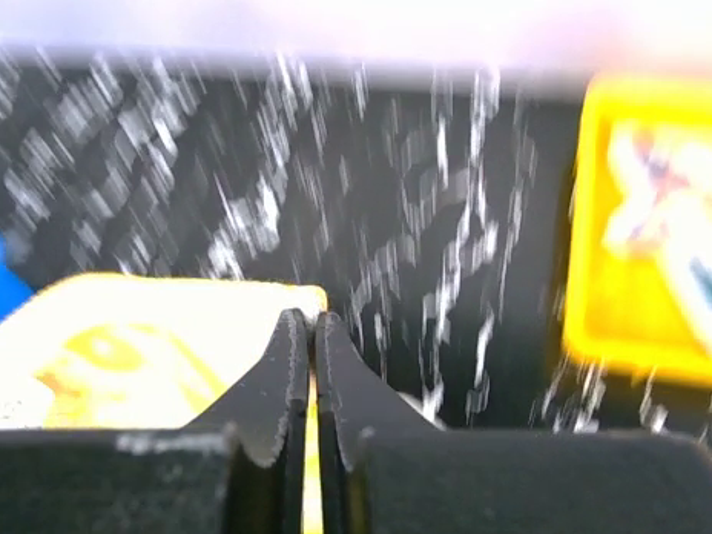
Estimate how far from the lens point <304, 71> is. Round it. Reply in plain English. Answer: 67 cm from the camera.
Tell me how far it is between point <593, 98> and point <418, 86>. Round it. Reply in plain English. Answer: Around 18 cm.
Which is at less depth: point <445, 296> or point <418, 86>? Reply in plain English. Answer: That would be point <445, 296>.
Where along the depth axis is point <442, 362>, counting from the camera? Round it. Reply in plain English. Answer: It's about 53 cm away.
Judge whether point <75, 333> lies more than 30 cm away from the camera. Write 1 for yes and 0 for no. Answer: 0
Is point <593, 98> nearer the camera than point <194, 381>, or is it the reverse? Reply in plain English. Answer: The nearer one is point <194, 381>.
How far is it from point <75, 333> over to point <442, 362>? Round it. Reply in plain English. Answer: roughly 38 cm
